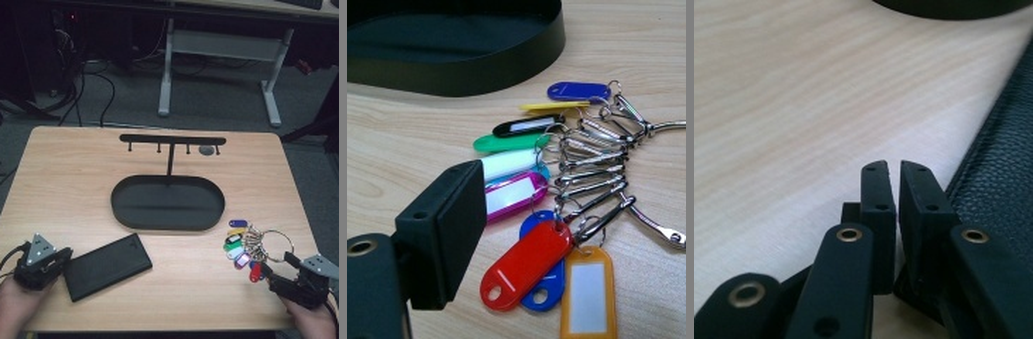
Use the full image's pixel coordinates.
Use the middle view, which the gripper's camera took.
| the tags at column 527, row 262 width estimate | 2 cm. |
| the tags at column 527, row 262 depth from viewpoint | 13 cm. |
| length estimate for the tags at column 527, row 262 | 5 cm. |
